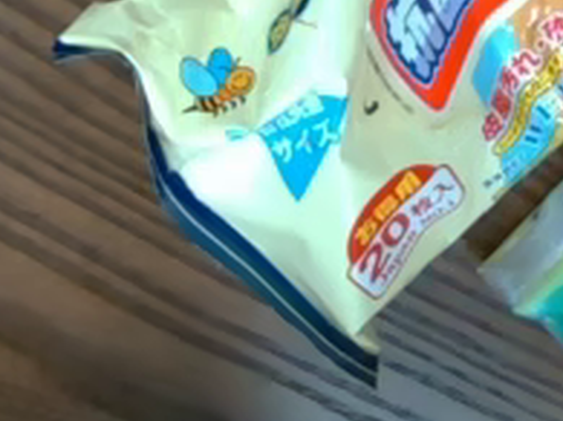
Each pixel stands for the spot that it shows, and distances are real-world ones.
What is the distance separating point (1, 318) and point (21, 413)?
3.4 cm

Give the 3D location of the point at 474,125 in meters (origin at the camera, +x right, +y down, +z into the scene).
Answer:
(0.050, -0.022, 0.242)

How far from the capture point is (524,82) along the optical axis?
0.817 feet

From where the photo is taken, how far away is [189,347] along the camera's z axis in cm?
29.0

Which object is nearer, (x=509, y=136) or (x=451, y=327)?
(x=509, y=136)

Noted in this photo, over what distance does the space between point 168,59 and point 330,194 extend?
1.93 inches

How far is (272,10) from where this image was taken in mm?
213

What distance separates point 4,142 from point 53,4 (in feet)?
0.131

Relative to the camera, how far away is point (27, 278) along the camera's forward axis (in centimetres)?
26.9

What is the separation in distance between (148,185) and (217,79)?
2.41 inches

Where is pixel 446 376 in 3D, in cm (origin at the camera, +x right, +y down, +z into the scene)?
(5.5, 5.6, 31.6)

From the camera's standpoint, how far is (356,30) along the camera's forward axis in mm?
205

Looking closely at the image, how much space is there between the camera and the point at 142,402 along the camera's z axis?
296 millimetres

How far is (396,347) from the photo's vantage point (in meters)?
0.307

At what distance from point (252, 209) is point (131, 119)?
52mm

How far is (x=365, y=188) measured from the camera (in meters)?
0.224

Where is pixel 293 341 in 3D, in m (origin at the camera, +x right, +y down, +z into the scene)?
(0.004, 0.041, 0.297)

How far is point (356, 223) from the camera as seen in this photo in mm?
229
